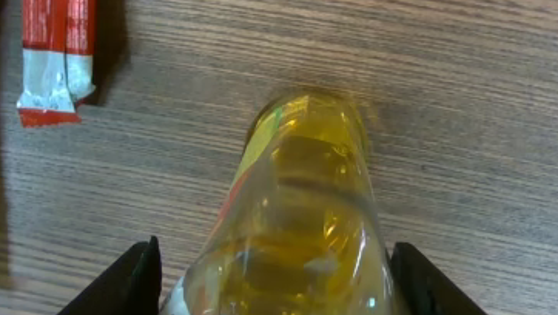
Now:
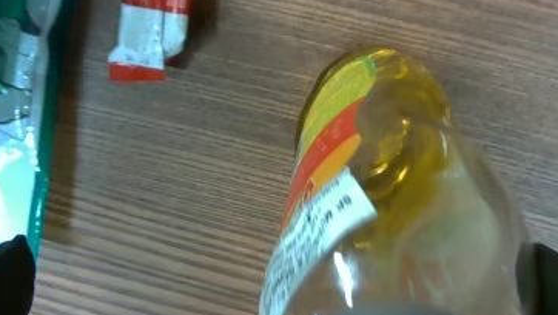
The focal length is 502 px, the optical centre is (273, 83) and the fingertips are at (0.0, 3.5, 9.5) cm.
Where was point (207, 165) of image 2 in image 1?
[139, 203]
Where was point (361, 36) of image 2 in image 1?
[281, 60]
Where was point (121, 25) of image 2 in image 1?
[24, 70]
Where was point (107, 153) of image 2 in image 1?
[36, 196]
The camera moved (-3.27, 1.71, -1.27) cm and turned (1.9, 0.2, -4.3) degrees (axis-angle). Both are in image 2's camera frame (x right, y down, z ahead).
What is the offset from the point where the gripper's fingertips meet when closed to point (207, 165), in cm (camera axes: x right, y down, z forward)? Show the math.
Same point in image 1: (139, 203)
Lens distortion: small
Corrected for the turn = (139, 203) rotated by (-1.9, -0.2, 4.3) degrees = (127, 210)
Disparity in x = 127 - 207 = -80 px
Pixels from centre = 127 - 273 = -146 px
Depth = (focal length × move right - pixels from centre × move ahead) / disparity = (502 × (-3.27) - (-146) × (-1.27)) / (-80) = (-1641.54 - 185.42) / (-80) = -1826.96 / (-80) = 22.8 cm
Right of the camera = (x - centre x) × depth / focal length = (207 - 273) × 22.8 / 502 = -3.0 cm
Down from the camera = (y - centre y) × depth / focal length = (165 - 83) × 22.8 / 502 = 3.7 cm
From the fingertips = (right, down, depth) - fingertips = (-3.0, 3.7, 22.8) - (0.0, 3.5, 9.5) = (-3.0, 0.2, 13.3) cm
If I closed now, would that point be between the fingertips? no
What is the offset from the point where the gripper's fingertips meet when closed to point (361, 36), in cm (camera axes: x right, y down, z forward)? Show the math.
Same point in image 1: (281, 60)
Lens distortion: small
Corrected for the turn = (281, 60) rotated by (-1.9, -0.2, 4.3) degrees = (280, 77)
Disparity in x = 280 - 361 = -81 px
Pixels from centre = 280 - 273 = 7 px
Depth = (focal length × move right - pixels from centre × move ahead) / disparity = (502 × (-3.27) - 7 × (-1.27)) / (-81) = (-1641.54 - (-8.89)) / (-81) = -1632.65 / (-81) = 20.2 cm
Right of the camera = (x - centre x) × depth / focal length = (361 - 273) × 20.2 / 502 = 3.5 cm
Down from the camera = (y - centre y) × depth / focal length = (36 - 83) × 20.2 / 502 = -1.9 cm
From the fingertips = (right, down, depth) - fingertips = (3.5, -1.9, 20.2) - (0.0, 3.5, 9.5) = (3.5, -5.4, 10.7) cm
If I closed now, would that point be between the fingertips? no
